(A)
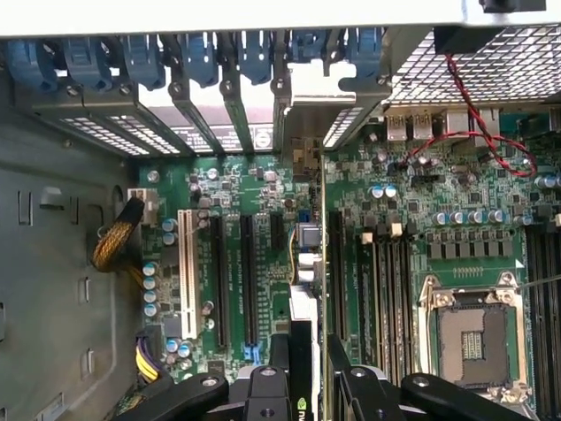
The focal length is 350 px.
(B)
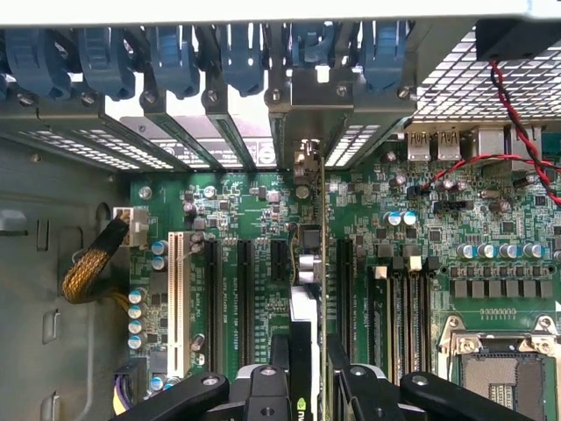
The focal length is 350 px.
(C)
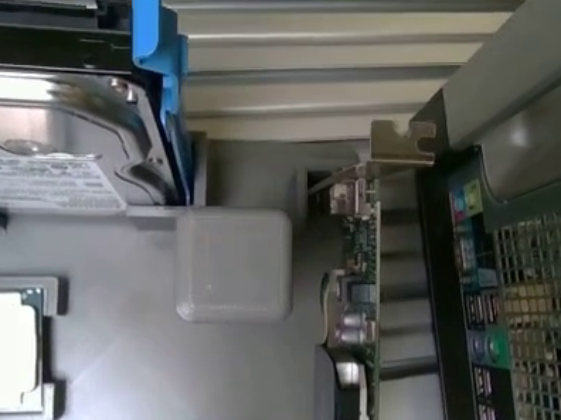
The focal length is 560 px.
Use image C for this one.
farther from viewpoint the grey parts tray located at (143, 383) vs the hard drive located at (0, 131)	the grey parts tray
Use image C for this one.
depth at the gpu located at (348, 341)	20.5 cm
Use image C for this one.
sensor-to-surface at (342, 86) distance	30.7 cm
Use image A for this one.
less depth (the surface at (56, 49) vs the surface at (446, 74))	the surface at (56, 49)
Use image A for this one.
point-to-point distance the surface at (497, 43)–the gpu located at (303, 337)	14.3 cm
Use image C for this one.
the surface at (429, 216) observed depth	27.9 cm
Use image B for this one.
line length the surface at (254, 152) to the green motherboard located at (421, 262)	12.0 cm
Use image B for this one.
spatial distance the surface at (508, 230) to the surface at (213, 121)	19.6 cm
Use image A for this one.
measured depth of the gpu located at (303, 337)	12.1 cm
